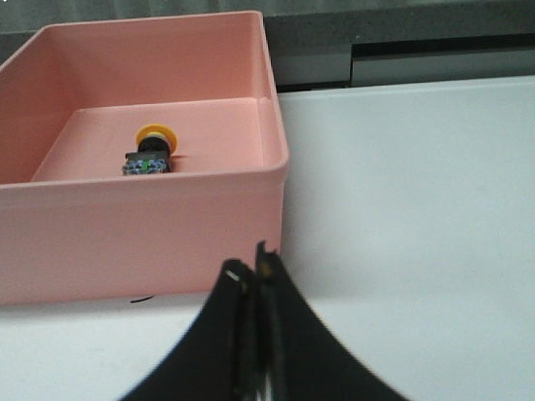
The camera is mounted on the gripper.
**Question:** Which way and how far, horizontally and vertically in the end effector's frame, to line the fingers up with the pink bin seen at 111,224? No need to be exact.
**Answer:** It's 8 cm left and 6 cm down.

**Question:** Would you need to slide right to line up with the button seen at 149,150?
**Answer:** No

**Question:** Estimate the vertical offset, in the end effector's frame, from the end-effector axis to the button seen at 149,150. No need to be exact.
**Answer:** It's 7 cm down in the gripper's frame.

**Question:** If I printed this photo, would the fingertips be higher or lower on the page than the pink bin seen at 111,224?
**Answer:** The fingertips are lower in the photo.

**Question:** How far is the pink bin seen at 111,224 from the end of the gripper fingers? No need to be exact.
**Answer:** Estimated at 19 cm.

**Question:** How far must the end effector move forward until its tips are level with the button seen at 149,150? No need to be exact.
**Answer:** Roughly 31 cm.

